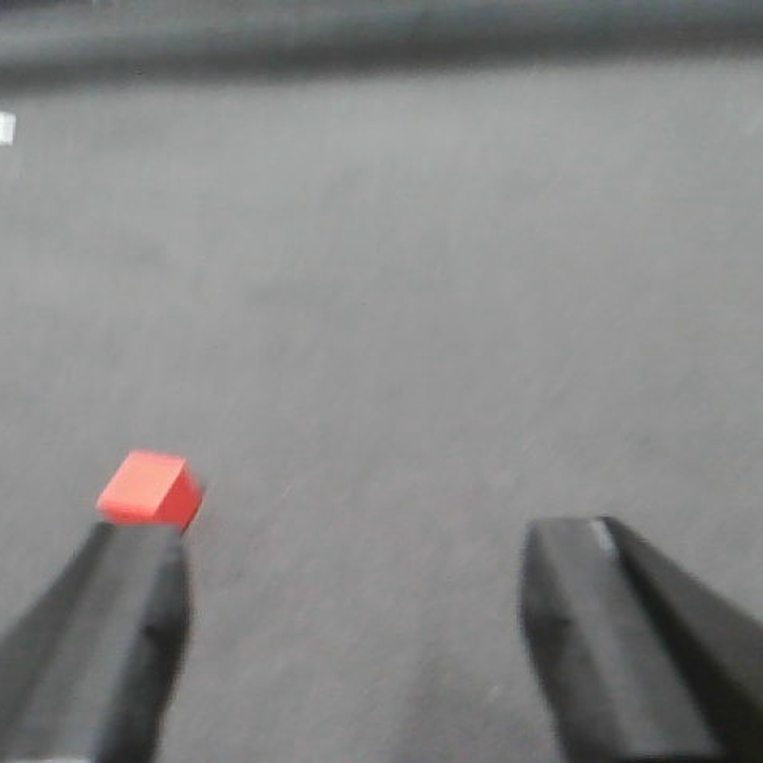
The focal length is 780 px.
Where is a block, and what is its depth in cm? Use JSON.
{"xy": [150, 488], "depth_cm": 41.9}
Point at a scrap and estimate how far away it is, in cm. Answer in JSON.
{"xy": [0, 127], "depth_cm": 94.9}
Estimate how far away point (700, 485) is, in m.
0.413
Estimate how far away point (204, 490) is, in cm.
45.9
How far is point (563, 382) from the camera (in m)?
0.486
